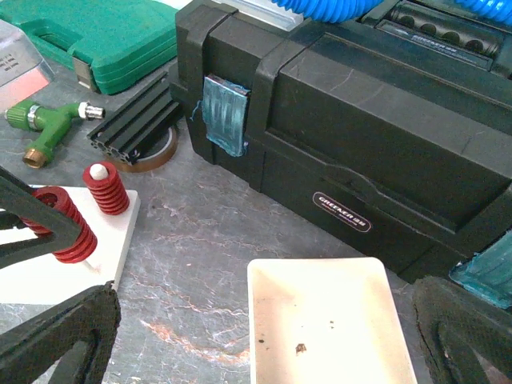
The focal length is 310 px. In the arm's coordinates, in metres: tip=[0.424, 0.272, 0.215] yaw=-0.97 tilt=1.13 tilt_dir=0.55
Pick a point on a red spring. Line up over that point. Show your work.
Red spring: at (107, 191)
Where the gripper would land: (232, 378)
Error right in the image ≈ -0.125 m
Error up in the image ≈ 0.140 m
Image right, in the arm's axes = (cos(yaw), sin(yaw)) = (cos(-0.97), sin(-0.97)) = (0.565, -0.825)
Image up, in the arm's axes = (-sin(yaw), cos(yaw)) = (0.825, 0.565)
Move = error right * image right + error up * image up = -0.125 * (0.565, -0.825) + 0.140 * (0.825, 0.565) = (0.045, 0.182) m
New position = tip + move = (0.424, 0.272) + (0.045, 0.182) = (0.469, 0.454) m
Length of the move = sqrt(0.045^2 + 0.182^2) = 0.187 m
Lined up to begin with (within 0.02 m)? 0.187 >= 0.02, so no
